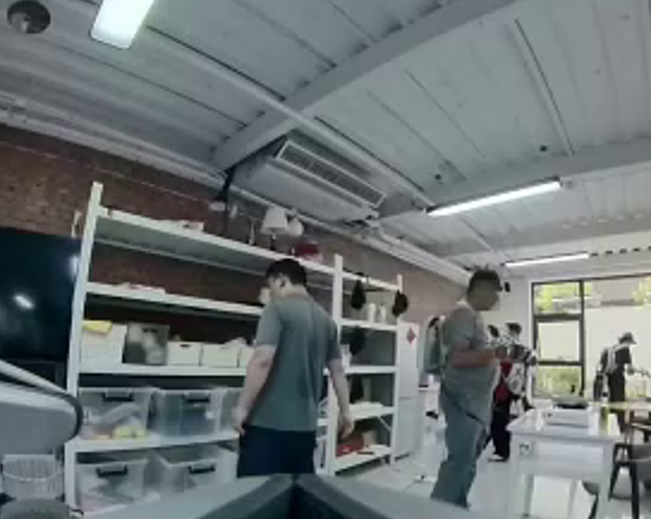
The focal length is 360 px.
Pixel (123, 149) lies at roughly 2.50m from the camera.
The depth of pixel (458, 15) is 1.60m.
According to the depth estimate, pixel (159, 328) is 1.94m from the camera.
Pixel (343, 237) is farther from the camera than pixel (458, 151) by 1.14m.
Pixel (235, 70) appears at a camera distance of 2.24m.
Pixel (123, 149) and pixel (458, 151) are 2.78m apart.
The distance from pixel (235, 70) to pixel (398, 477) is 3.60m.
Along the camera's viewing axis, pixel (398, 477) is 2.99m out.
